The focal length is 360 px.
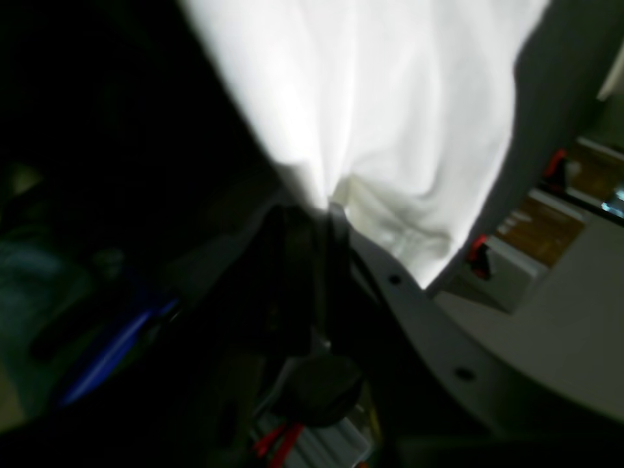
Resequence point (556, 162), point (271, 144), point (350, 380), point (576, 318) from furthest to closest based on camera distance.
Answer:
point (576, 318) → point (556, 162) → point (350, 380) → point (271, 144)

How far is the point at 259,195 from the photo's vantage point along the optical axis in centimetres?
17.5

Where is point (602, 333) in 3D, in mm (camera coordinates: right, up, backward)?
(1343, -461, -1635)

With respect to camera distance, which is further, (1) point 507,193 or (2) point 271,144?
(1) point 507,193

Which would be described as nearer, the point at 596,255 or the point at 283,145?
the point at 283,145

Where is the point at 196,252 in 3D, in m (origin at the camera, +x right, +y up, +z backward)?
(-0.057, -0.009, -0.176)

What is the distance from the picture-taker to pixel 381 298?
0.074 m

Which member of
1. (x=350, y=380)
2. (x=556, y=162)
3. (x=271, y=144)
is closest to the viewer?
(x=271, y=144)

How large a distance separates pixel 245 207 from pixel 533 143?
0.487 meters

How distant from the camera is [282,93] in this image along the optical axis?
0.321ft

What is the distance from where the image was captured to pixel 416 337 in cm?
6.3

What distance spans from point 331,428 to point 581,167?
2233 millimetres

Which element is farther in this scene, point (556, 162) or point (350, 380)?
point (556, 162)

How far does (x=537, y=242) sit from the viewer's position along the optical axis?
1.697 meters

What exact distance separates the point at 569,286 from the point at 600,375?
1.408 feet

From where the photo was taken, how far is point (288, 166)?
0.104 m

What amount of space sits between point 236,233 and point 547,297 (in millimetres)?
2023

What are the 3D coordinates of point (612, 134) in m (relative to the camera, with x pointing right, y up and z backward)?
(0.617, 0.205, -0.725)

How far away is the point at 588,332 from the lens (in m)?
1.648

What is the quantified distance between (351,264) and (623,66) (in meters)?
0.842

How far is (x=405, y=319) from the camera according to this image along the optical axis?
0.221 ft

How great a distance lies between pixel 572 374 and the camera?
156.1cm

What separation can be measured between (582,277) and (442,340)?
2205mm
